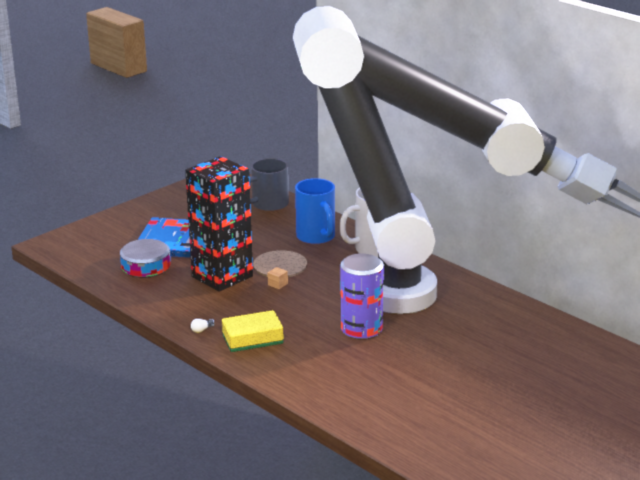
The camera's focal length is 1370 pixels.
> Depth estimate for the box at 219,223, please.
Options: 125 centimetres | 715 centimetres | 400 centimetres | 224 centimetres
224 centimetres
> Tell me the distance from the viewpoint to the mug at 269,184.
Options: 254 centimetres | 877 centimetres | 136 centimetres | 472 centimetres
254 centimetres
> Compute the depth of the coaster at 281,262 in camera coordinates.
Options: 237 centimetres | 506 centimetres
237 centimetres
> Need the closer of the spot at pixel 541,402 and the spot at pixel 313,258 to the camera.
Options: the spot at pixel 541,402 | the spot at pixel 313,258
the spot at pixel 541,402
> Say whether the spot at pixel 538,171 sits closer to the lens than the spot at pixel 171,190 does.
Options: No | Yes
Yes
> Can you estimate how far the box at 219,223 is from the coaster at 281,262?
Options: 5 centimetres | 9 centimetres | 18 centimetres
18 centimetres
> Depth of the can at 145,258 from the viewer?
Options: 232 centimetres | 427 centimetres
232 centimetres
